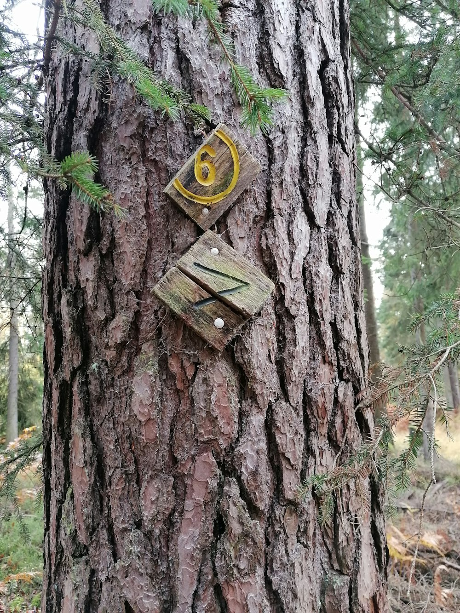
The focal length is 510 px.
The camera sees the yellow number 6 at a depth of 62 cm.
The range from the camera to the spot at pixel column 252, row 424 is 62 cm.
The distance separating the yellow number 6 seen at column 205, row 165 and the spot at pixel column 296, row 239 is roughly 15 cm.
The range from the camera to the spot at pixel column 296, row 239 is 67 cm.
